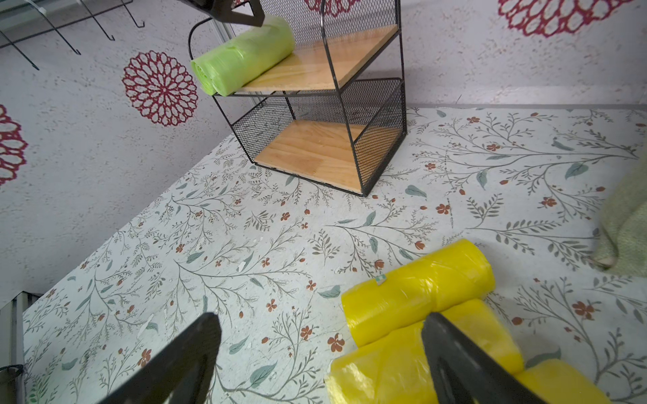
What's the distance between the gripper's fingertips and the outermost yellow roll located at 450,276?
15.6 cm
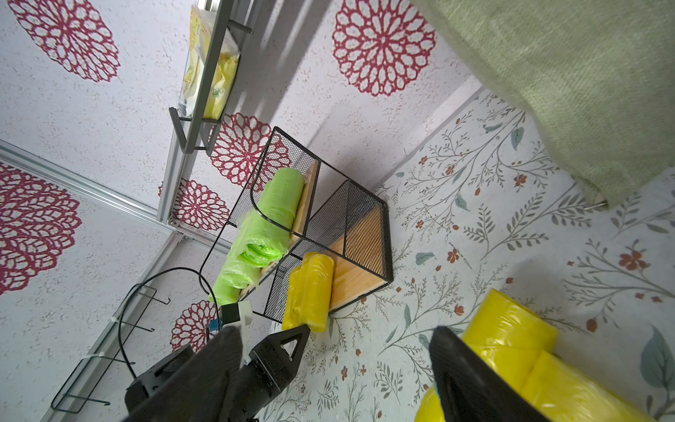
What's the distance between the gripper's fingertips and the yellow roll located at 561,393?
14.7 cm
